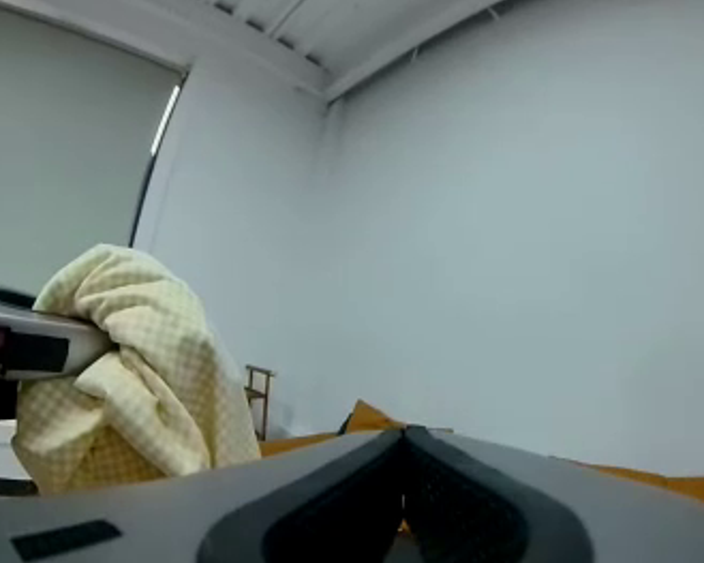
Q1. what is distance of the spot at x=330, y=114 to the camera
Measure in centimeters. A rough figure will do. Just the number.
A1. 209

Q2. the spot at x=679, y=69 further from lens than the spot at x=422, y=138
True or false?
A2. false

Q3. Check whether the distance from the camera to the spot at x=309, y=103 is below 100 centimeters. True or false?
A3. false

